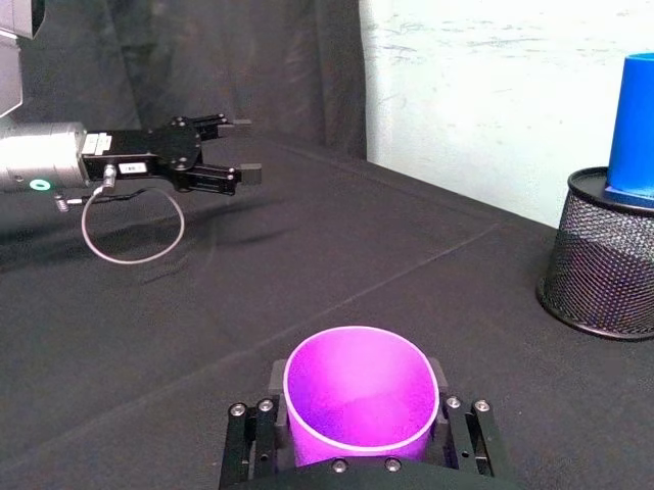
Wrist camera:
Which would the camera see as farther away: the cup at x=361, y=395 or the surface at x=548, y=281? -> surface at x=548, y=281
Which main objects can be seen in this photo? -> Pink cup, blue cylinder, black mesh container, robot arm, grippers
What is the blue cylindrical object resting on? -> An upturned black mesh container
Give an estimate of the distance between the surface at x=352, y=49 and the cup at x=361, y=395. (in cm) Leave out the unit. -> 88.4
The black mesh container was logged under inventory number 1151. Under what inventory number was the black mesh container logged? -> 1151
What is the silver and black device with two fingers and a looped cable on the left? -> It is a robot arm with a gripper at its end.
The surface at x=403, y=41 is how far from the camera? (in cm) Leave out the unit. -> 88.4
